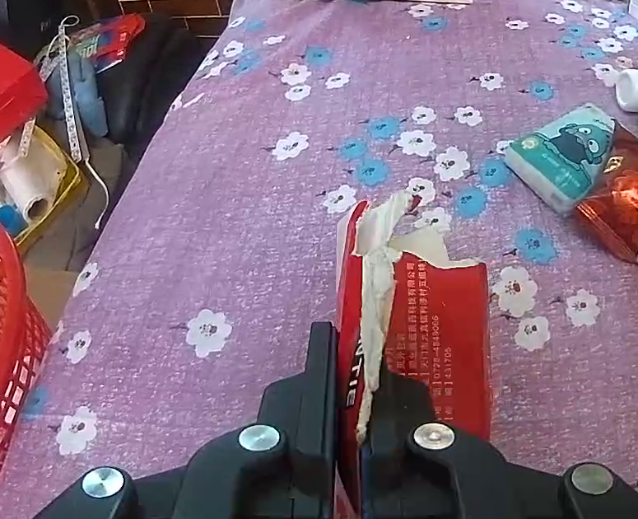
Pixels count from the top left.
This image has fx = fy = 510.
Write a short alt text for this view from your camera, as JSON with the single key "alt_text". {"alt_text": "Black gripper jaws holding a torn box above a cloth with a floral print, with packets off to the right."}
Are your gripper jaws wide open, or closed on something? Closed on something
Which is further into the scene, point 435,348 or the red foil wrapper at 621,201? The red foil wrapper at 621,201.
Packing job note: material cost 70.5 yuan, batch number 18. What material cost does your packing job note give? 70.5 yuan
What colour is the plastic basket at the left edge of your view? The plastic basket is red.
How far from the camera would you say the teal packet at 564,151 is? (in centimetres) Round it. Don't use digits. Twenty-five centimetres.
